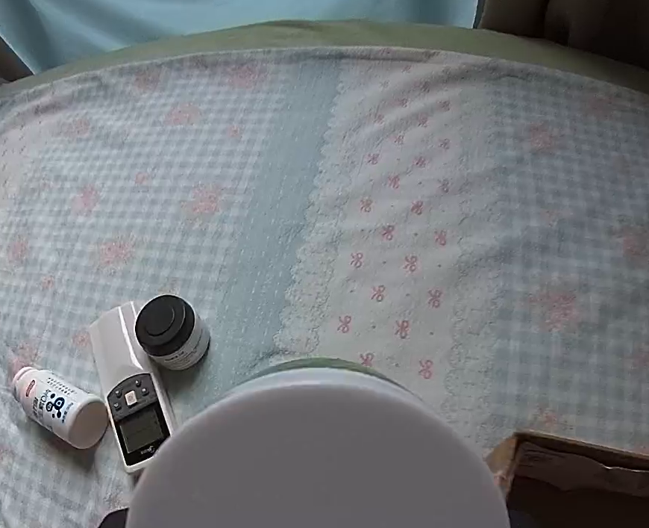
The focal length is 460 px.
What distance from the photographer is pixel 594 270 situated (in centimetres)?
36.3

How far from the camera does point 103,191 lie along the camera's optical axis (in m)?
0.496

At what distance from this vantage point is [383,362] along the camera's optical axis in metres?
0.353

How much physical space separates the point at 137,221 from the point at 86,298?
9.8 centimetres

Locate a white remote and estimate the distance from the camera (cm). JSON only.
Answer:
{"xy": [133, 386], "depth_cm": 35.6}

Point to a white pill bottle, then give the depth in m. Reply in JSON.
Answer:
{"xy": [60, 406], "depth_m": 0.322}

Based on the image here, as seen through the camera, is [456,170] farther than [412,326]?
Yes

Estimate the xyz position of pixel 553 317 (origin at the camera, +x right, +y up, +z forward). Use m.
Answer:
(0.193, -0.038, 0.349)

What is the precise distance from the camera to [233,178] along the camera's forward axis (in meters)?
0.471

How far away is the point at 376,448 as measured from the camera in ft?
0.211

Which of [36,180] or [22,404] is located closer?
[22,404]

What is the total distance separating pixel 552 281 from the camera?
365 millimetres

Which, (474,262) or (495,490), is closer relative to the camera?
(495,490)

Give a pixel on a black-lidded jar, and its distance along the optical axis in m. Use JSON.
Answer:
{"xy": [171, 334], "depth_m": 0.344}

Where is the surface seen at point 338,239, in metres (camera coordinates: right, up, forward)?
(0.012, 0.022, 0.416)

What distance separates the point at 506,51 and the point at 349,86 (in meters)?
0.216

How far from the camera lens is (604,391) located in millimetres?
311

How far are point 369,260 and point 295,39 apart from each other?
0.367 m

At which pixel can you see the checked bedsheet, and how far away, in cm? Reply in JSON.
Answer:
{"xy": [465, 214], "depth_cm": 41.0}

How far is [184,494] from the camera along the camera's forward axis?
63 millimetres

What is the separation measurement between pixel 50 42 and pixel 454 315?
112.7 cm
